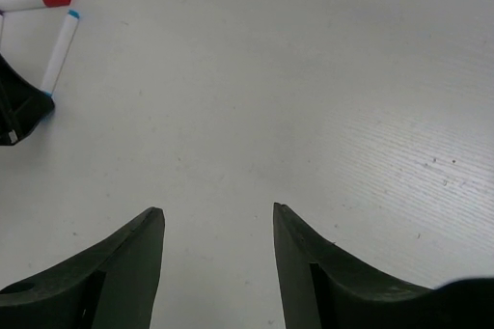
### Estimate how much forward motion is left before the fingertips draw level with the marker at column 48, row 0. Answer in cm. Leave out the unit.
31.9

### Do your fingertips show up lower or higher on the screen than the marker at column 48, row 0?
lower

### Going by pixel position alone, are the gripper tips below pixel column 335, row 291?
no

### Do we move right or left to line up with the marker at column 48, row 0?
left

